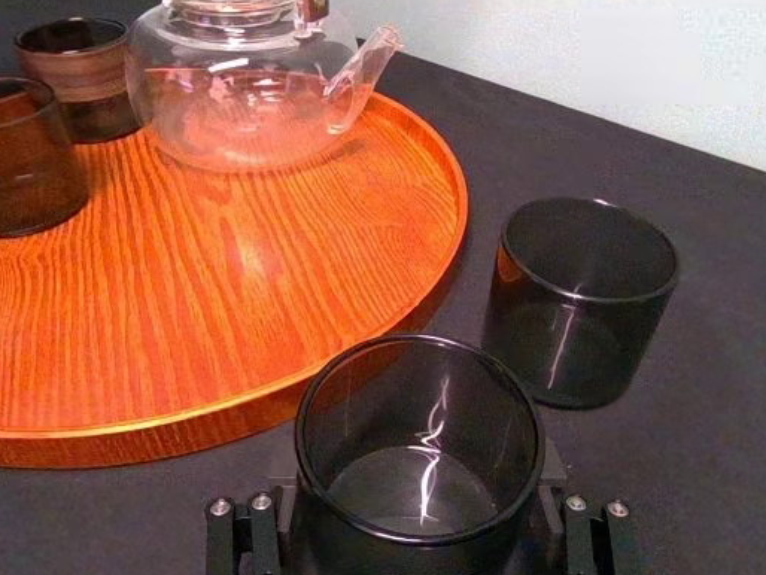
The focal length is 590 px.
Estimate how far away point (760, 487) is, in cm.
20.5
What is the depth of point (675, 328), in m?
0.266
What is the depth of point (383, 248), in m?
0.299
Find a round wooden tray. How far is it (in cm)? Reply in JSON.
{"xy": [160, 326], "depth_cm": 25.3}
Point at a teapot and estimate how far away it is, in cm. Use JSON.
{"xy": [246, 73], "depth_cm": 31.5}
